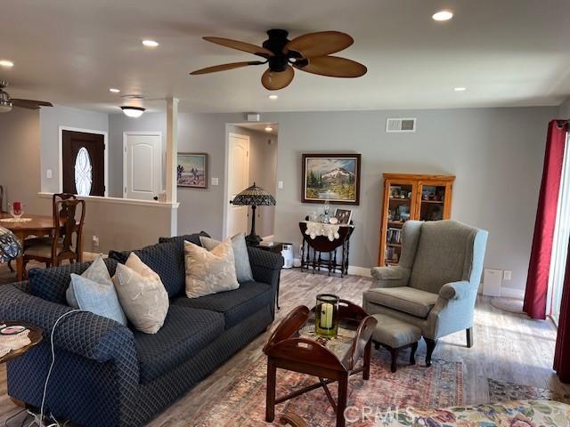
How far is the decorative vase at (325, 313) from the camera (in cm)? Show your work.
Edges: (327, 293), (325, 337)
Actual size ~ 27.6 cm
Apparent size = sqrt((327 - 325)**2 + (337 - 293)**2) = 44 px
Focal length ~ 410 px
Depth = focal length * actual size / apparent size = 410 * 27.6 / 44 = 257.2 cm
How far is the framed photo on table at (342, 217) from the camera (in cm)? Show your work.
Edges: (334, 216), (351, 216)
Actual size ~ 23.8 cm
Apparent size = 351 - 334 = 17 px
Depth = focal length * actual size / apparent size = 410 * 23.8 / 17 = 574.0 cm
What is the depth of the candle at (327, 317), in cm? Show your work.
Edges: (327, 302), (325, 329)
Actual size ~ 16.8 cm
Apparent size = sqrt((327 - 325)**2 + (329 - 302)**2) = 27 px
Depth = focal length * actual size / apparent size = 410 * 16.8 / 27 = 255.1 cm
